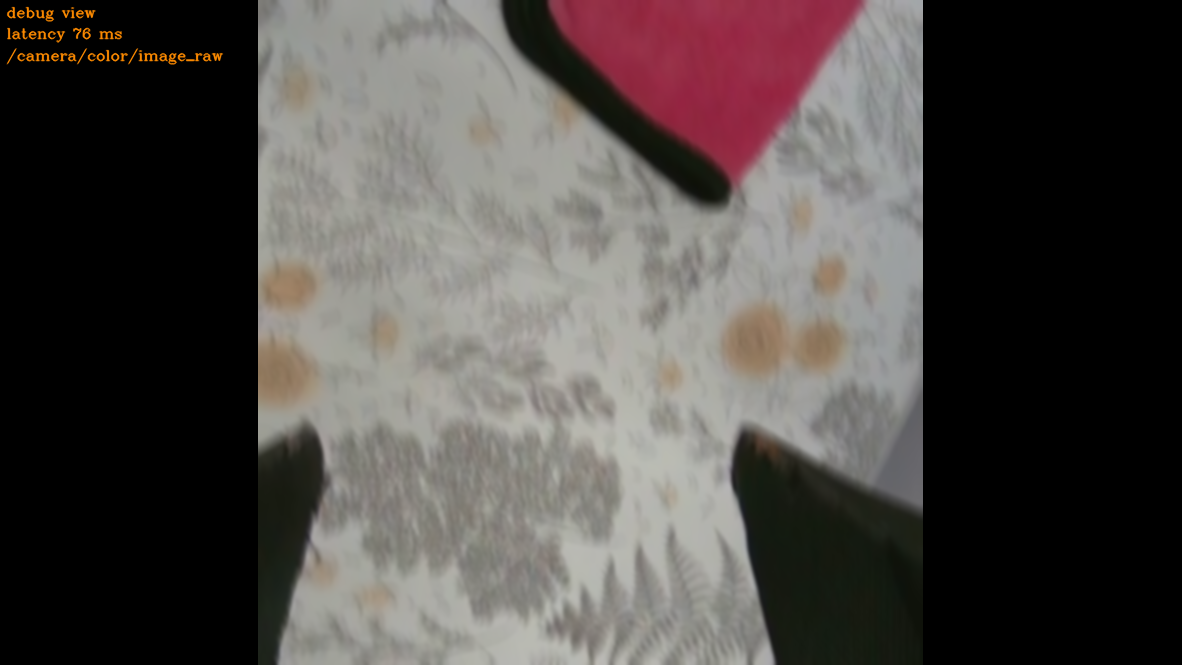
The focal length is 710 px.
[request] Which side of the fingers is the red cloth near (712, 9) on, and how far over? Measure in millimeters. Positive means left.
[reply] -84
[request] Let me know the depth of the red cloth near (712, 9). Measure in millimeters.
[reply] 325
